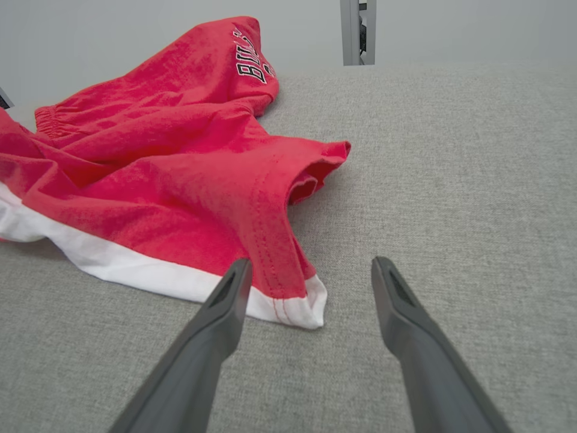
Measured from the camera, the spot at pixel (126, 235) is 169 mm away.
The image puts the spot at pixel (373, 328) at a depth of 117 mm.
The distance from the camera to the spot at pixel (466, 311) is 114 mm.
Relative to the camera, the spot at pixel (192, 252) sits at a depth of 157 mm.
